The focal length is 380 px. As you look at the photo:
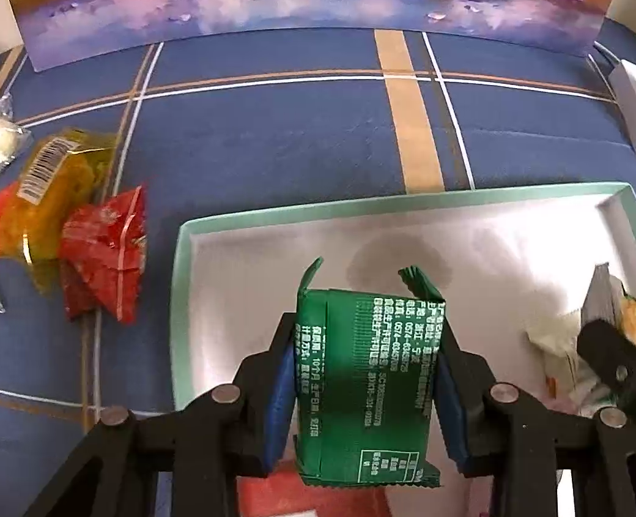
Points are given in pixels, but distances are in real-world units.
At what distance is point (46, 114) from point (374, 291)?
1.036 ft

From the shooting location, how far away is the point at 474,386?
81 mm

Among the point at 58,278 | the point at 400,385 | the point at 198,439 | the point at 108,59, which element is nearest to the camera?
the point at 198,439

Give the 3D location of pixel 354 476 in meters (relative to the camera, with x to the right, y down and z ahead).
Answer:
(0.009, 0.067, 0.101)

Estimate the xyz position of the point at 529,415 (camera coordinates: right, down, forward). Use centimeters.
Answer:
(4.4, 3.5, 6.6)

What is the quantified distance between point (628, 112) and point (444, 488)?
0.359 m

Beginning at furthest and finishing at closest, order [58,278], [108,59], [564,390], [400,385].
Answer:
[108,59]
[58,278]
[564,390]
[400,385]

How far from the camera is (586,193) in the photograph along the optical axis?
20.1 cm

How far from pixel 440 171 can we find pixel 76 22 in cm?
34.6

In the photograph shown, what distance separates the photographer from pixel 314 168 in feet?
0.758

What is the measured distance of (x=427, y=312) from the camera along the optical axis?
0.100 m

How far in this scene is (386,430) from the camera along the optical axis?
99 mm

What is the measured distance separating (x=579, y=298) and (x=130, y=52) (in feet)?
1.346

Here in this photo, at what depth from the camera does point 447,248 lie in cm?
20.8

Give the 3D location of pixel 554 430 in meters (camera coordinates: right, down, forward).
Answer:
(0.051, 0.040, 0.065)

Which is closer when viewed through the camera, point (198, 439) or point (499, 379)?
point (198, 439)

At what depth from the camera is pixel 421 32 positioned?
0.282 metres

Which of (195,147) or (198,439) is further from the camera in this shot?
(195,147)

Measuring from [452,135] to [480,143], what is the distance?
0.85 inches

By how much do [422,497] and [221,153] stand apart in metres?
0.236

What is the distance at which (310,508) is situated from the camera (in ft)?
0.463

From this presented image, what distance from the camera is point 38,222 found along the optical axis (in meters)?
0.180

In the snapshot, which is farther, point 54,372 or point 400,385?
point 54,372
